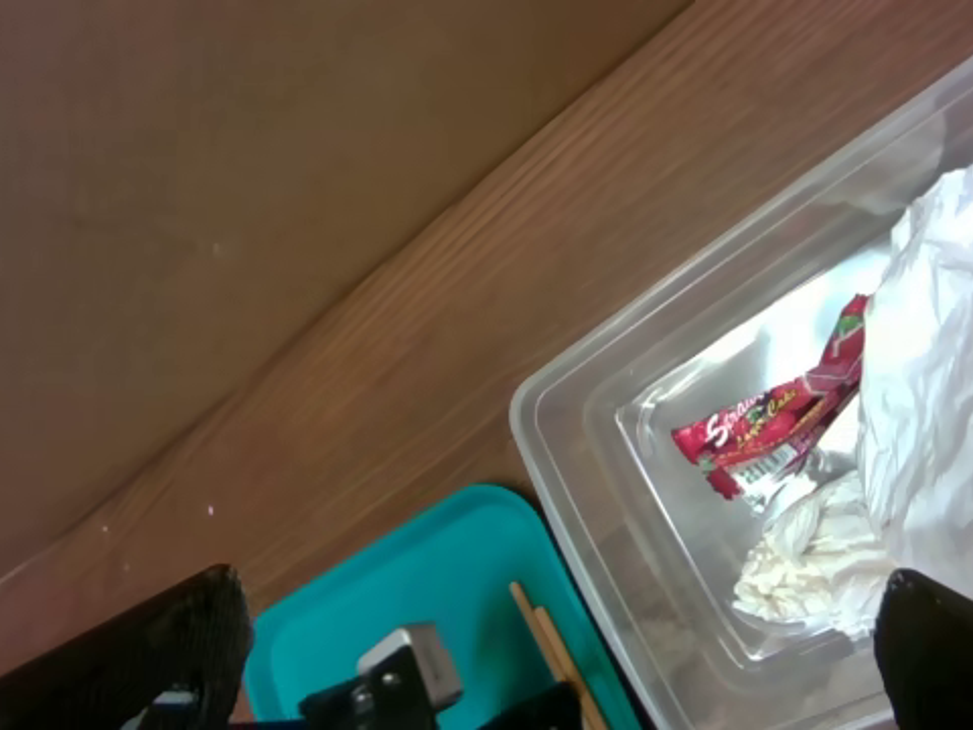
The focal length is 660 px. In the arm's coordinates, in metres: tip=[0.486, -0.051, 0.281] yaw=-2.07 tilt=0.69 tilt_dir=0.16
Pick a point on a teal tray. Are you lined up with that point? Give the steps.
Teal tray: pixel (432, 574)
Where the gripper would land if lowered vertically: (800, 476)
Error right in the image ≈ -0.246 m
Error up in the image ≈ -0.077 m
Image right, in the arm's axes = (cos(yaw), sin(yaw)) = (cos(-2.07), sin(-2.07)) = (-0.479, -0.878)
Image up, in the arm's axes = (-sin(yaw), cos(yaw)) = (0.878, -0.479)
Move = error right · image right + error up · image up = -0.246 · (-0.479, -0.878) + (-0.077) · (0.878, -0.479) = (0.050, 0.253) m
New position = tip + move = (0.486, -0.051) + (0.050, 0.253) = (0.536, 0.202) m
Distance to move = √(0.050² + 0.253²) = 0.258 m
Lined up (within 0.02 m)? 0.258 ≥ 0.02, so no
